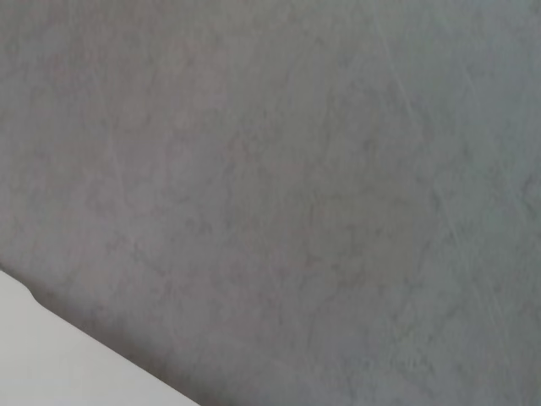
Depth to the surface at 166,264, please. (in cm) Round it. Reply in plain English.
From where the picture was taken, the surface at 166,264 is about 62 cm away.
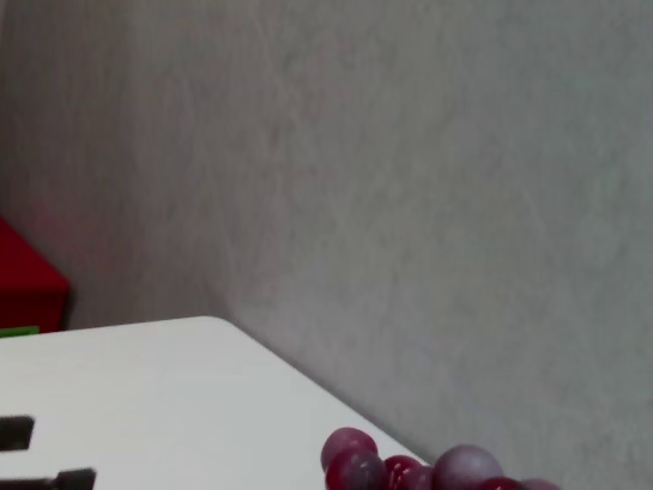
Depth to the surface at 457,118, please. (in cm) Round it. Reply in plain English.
From where the picture was taken, the surface at 457,118 is about 67 cm away.
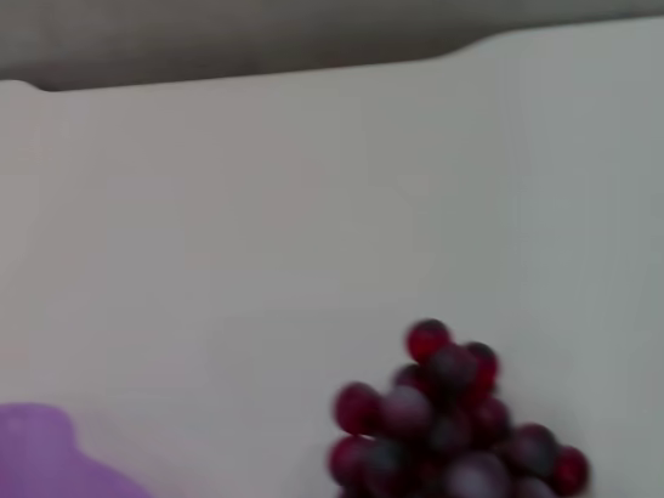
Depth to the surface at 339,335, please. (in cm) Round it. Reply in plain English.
From where the picture was taken, the surface at 339,335 is about 37 cm away.
